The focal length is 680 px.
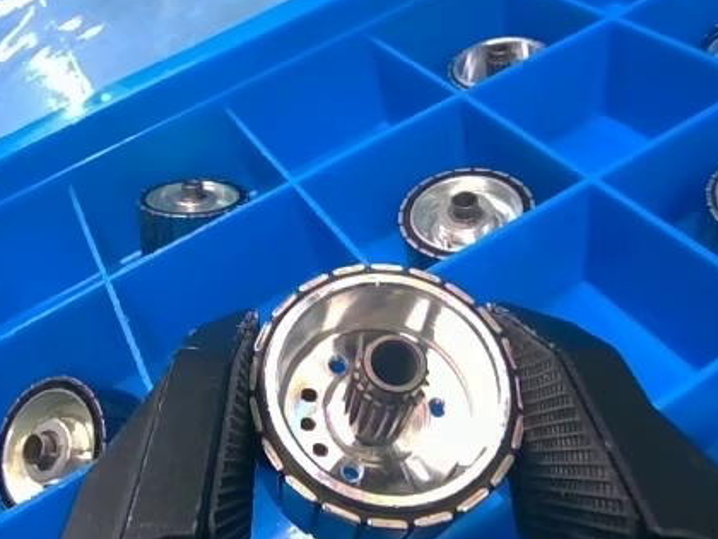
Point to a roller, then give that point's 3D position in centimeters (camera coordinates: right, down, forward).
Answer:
(385,399), at (0.3, 1.6, 8.4)

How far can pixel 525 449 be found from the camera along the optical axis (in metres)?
0.087

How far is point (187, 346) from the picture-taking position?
0.277 ft

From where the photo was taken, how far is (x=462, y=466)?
8.3cm

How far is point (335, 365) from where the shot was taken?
9.1cm

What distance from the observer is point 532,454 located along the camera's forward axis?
0.084 meters

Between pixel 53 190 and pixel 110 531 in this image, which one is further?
pixel 53 190

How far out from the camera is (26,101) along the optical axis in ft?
1.107

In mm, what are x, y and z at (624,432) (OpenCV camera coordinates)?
(26, 16, 70)

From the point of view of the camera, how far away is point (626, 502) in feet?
0.208

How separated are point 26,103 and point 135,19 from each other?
0.280ft

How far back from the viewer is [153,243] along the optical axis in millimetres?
200

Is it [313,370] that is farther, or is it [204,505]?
[313,370]

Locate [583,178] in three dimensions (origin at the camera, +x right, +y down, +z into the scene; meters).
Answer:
(0.055, -0.023, 0.172)

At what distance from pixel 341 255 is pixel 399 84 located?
0.261 ft

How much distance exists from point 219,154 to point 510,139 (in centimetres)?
9.3

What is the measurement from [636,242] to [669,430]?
10.5 centimetres

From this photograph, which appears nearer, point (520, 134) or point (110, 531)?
point (110, 531)
